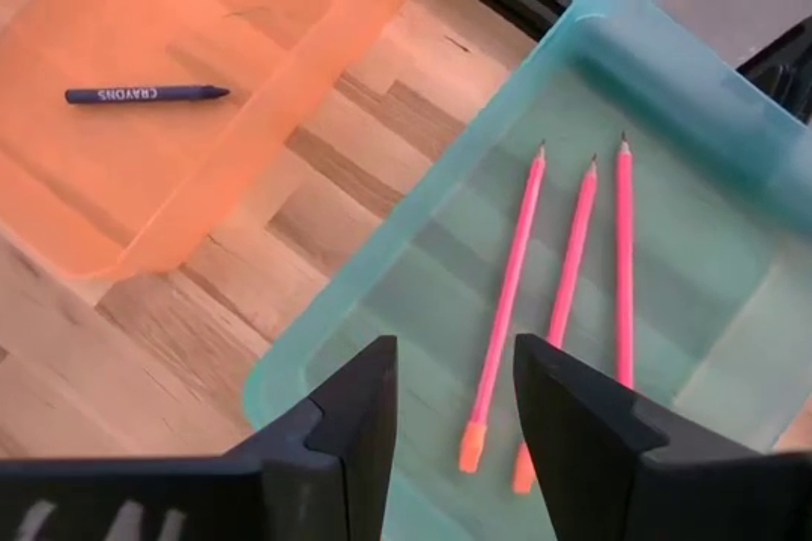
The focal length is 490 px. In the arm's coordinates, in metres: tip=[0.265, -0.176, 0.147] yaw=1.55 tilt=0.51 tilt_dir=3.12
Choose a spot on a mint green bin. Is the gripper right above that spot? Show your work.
Mint green bin: pixel (761, 209)
Going straight down, the gripper lands at: (435, 347)
Offset right in the picture ≈ 0.187 m
Offset up in the picture ≈ 0.079 m
Picture right, in the arm's axes = (cos(yaw), sin(yaw)) = (cos(1.55), sin(1.55)) = (0.021, 1.000)
Picture up, in the arm's axes = (-sin(yaw), cos(yaw)) = (-1.000, 0.021)
Move = offset right * picture right + offset up * picture up = 0.187 * (0.021, 1.000) + 0.079 * (-1.000, 0.021) = (-0.075, 0.189) m
New position = tip + move = (0.265, -0.176) + (-0.075, 0.189) = (0.190, 0.013) m
Distance to move = sqrt((-0.075)^2 + 0.189^2) = 0.203 m
Lined up (within 0.02 m)? 0.203 >= 0.02, so no
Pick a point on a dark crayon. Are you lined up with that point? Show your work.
Dark crayon: pixel (193, 92)
Going straight down, the gripper lands at: (435, 347)
Offset right in the picture ≈ -0.137 m
Offset up in the picture ≈ 0.141 m
Picture right, in the arm's axes = (cos(yaw), sin(yaw)) = (cos(1.55), sin(1.55)) = (0.021, 1.000)
Picture up, in the arm's axes = (-sin(yaw), cos(yaw)) = (-1.000, 0.021)
Move = offset right * picture right + offset up * picture up = -0.137 * (0.021, 1.000) + 0.141 * (-1.000, 0.021) = (-0.144, -0.134) m
New position = tip + move = (0.265, -0.176) + (-0.144, -0.134) = (0.121, -0.310) m
Distance to move = sqrt((-0.144)^2 + (-0.134)^2) = 0.197 m
Lined up (within 0.02 m)? 0.197 >= 0.02, so no
